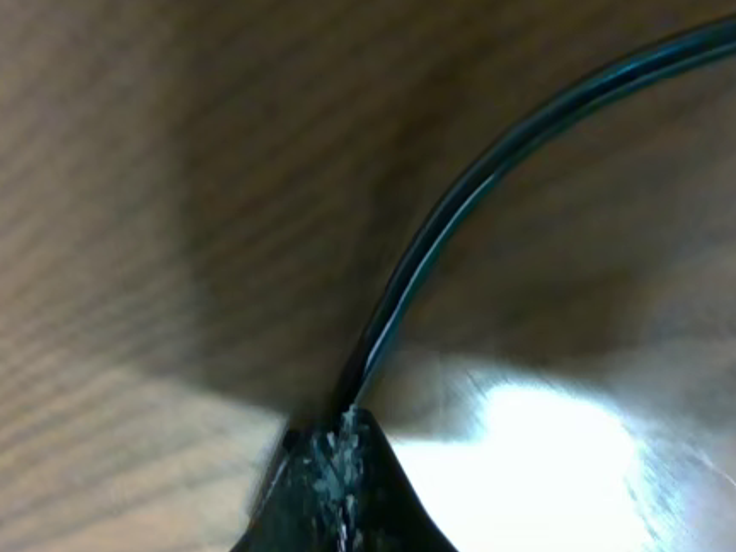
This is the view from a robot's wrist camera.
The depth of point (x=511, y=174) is 8.4 cm.
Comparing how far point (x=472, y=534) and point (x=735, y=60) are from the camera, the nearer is point (x=735, y=60).
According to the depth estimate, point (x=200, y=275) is 9.6 cm from the camera.
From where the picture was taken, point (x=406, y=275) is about 9.1 cm away.
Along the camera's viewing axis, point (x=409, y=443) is 10.1 cm out.
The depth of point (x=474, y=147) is 8.4 cm.
